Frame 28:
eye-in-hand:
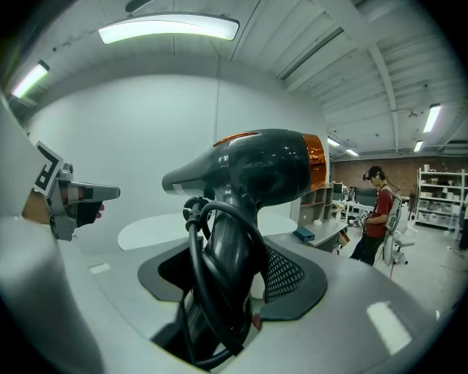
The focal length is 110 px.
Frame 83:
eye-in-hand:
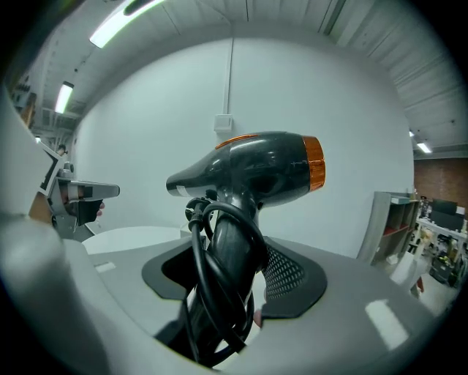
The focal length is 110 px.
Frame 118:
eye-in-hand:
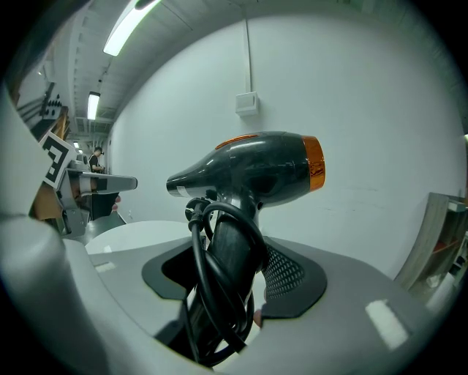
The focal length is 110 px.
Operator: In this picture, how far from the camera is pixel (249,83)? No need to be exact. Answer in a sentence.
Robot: Along the camera's viewing axis, pixel (249,83) is 15 inches out.
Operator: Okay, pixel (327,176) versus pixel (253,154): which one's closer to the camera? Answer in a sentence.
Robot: For pixel (327,176) versus pixel (253,154), closer to the camera is pixel (253,154).
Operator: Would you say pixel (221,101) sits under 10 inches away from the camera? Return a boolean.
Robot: False
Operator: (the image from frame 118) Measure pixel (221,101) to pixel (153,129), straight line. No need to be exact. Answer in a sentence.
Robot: A string stretched from pixel (221,101) to pixel (153,129) would measure 26 inches.
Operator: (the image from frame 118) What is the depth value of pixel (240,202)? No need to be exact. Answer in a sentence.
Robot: Looking through the camera, pixel (240,202) is about 4 inches away.
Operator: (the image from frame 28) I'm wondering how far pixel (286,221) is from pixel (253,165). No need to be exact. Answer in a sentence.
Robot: Taking depth into account, pixel (253,165) and pixel (286,221) are 34 inches apart.
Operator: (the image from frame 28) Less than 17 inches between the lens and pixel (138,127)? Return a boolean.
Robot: False
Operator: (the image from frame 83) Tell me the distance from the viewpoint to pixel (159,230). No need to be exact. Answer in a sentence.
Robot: The depth of pixel (159,230) is 21 inches.
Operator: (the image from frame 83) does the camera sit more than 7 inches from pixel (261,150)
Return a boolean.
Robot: False
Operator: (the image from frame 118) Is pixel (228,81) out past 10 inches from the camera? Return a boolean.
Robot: True
